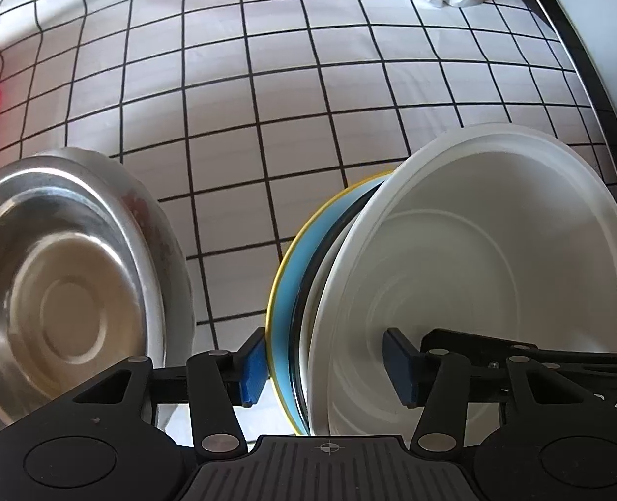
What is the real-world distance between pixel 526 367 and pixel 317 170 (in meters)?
0.176

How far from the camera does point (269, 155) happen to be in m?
0.228

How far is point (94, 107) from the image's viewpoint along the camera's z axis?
0.735 feet

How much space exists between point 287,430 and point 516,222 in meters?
0.171

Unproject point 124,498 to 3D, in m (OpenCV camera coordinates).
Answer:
(-0.029, 0.039, 0.043)

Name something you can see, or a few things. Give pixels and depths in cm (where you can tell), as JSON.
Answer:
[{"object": "white bowl", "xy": [484, 258], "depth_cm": 15.6}, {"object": "checked cloth", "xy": [278, 86], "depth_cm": 23.5}, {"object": "dark-framed panel", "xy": [588, 86], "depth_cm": 22.9}, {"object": "blue plate", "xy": [290, 277]}, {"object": "steel plate", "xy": [52, 287], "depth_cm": 19.6}]

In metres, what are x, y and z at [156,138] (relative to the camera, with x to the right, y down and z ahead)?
(-0.102, -0.074, 0.224)

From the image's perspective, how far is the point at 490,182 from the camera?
13.5 cm

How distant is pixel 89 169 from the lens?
15.8 centimetres

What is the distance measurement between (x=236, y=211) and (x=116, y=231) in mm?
79

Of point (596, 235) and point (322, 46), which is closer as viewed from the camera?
point (596, 235)

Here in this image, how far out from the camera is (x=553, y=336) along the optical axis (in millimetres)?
141

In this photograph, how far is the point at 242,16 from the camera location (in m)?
0.242

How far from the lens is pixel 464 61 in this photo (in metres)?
0.250

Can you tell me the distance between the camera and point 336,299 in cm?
9.3

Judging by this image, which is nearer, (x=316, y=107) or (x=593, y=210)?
(x=593, y=210)

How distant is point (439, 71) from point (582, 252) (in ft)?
0.609

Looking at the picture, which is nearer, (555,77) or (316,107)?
(316,107)
